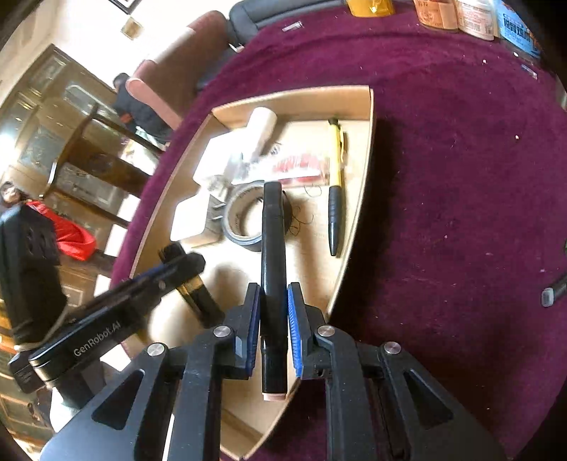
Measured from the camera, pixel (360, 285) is 0.13 m away.
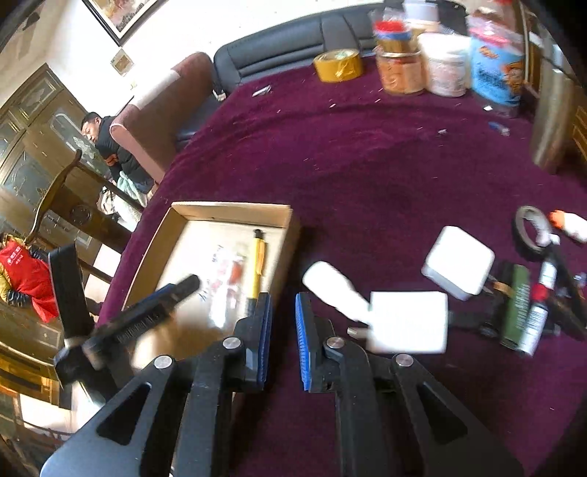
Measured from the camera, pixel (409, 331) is 0.13 m away.
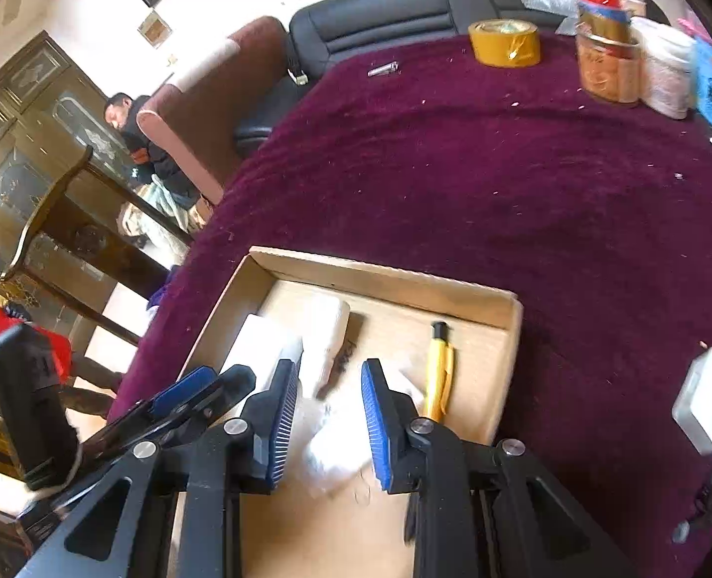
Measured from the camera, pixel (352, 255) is 0.24 m away.
